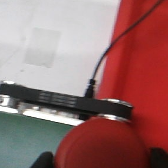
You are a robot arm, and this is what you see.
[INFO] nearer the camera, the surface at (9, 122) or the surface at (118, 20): the surface at (9, 122)
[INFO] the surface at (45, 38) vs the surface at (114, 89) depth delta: 4.7 cm
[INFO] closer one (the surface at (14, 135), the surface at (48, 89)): the surface at (14, 135)
